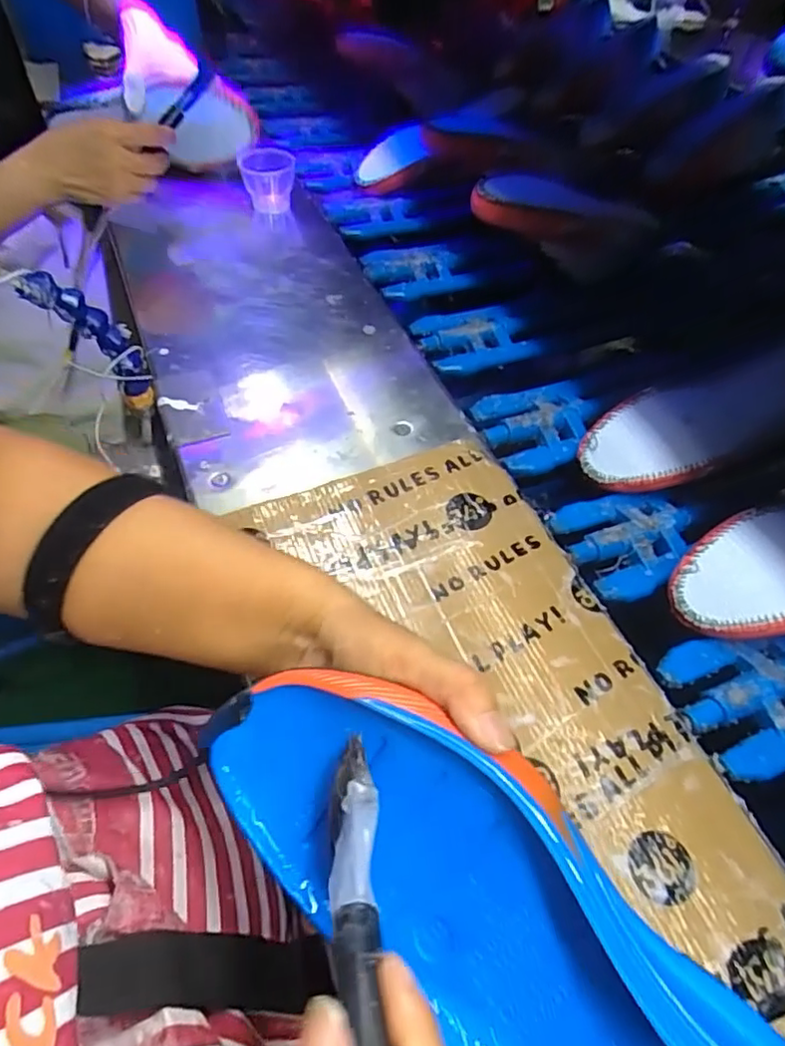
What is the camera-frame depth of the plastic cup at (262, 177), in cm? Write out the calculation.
Edge pixels: (266, 146), (266, 215)
Actual span across the line of sight ~ 8.1 cm
Span in the image = 215 - 146 = 69 px
Focal length ~ 600 px
Depth = focal length * actual span / span in the image = 600 * 8.1 / 69 = 70.4 cm
